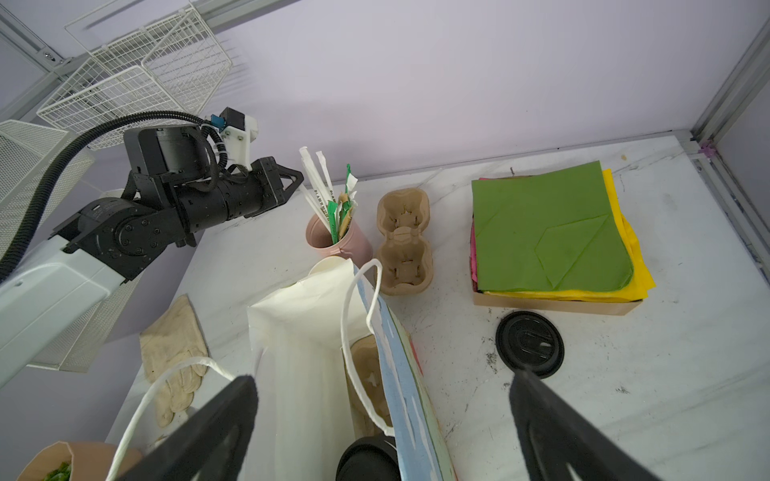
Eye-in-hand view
Fill the blank with right or left so the sentence is correct for the camera view: 'The gripper is not to the ___ of the black lid seen at [527, 339].' Answer: Right
To slide the black lid seen at [527, 339] away from the centre of the photo, which side of it should you push on, right or left? Answer: Left
If a tool sits on the right side of the pink cup seen at [354, 247] in the camera's view and pushes it sideways, will the pink cup seen at [354, 247] move away from the gripper? Answer: Yes
In a NumPy image array indexed as img[row, col] with row 0 at the top, is the row index of the black lid seen at [527, 339] smaller than that of the pink cup seen at [354, 247]? Answer: No
